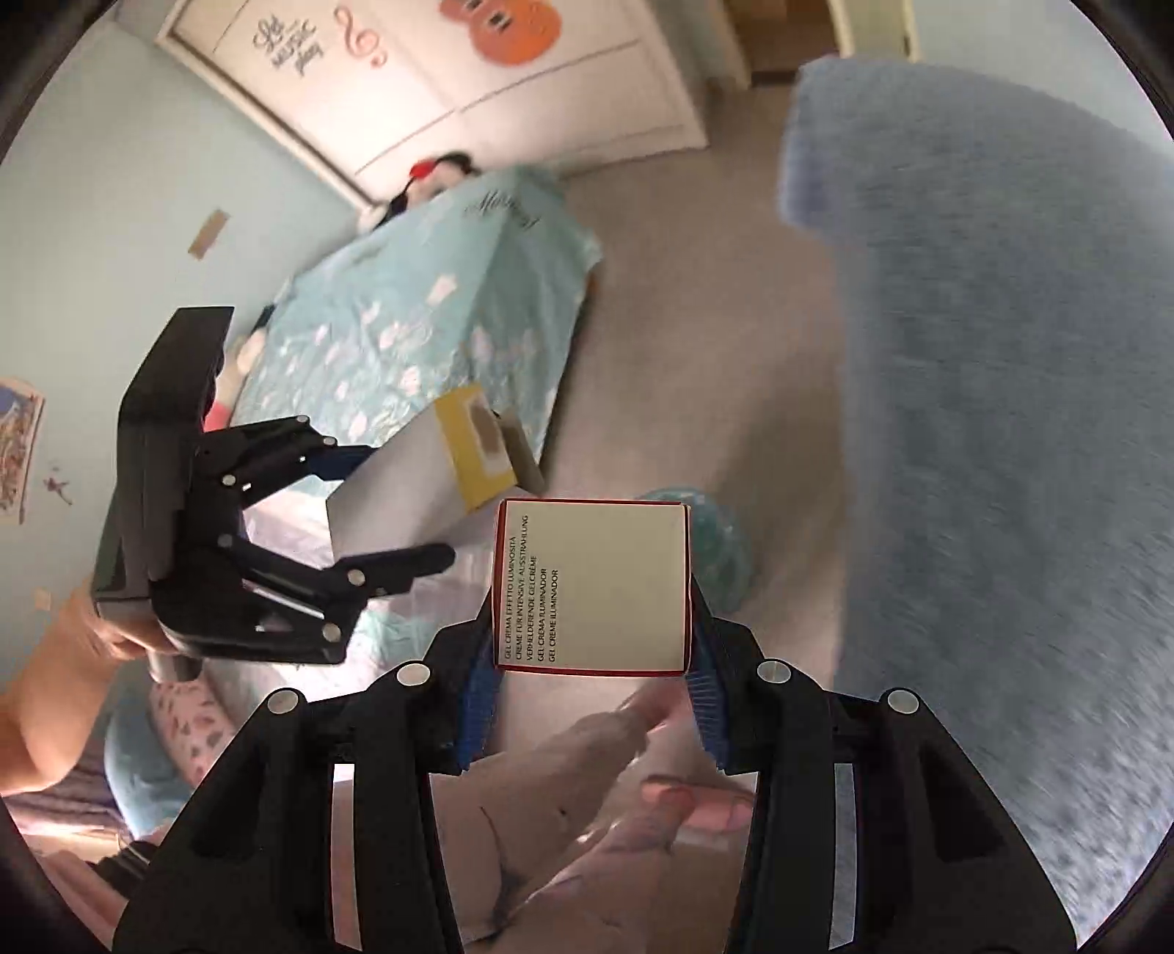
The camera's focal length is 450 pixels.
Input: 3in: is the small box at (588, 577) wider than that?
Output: nope
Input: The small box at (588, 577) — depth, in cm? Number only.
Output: 9.7
